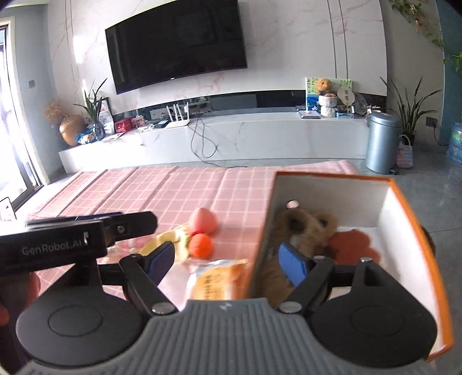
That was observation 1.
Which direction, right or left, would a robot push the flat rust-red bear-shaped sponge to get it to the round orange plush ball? Left
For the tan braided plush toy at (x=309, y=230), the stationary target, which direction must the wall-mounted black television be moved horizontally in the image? Right
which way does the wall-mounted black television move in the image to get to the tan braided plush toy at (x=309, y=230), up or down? Down
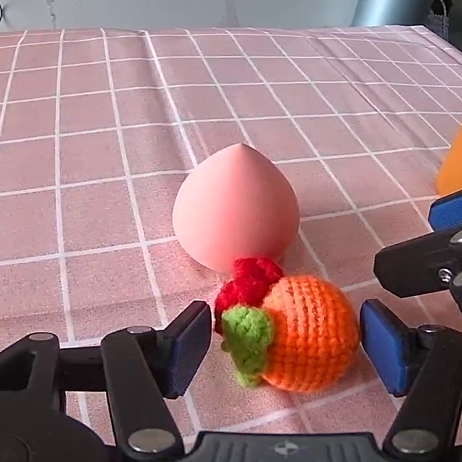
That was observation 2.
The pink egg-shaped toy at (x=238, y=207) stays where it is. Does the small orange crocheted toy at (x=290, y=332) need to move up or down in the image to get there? Up
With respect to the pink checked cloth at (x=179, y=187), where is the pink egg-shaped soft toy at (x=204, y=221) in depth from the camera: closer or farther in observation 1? Closer
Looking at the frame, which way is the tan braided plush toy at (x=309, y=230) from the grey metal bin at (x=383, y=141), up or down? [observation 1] Down
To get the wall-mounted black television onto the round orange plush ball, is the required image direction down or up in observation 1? Down
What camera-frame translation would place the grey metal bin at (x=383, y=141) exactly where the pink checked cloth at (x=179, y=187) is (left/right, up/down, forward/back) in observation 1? Left by 117.5 cm / down by 33.9 cm / back by 55.9 cm
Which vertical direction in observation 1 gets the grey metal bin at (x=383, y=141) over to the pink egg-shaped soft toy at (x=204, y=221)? Down
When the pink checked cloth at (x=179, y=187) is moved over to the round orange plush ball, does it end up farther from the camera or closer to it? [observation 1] Closer
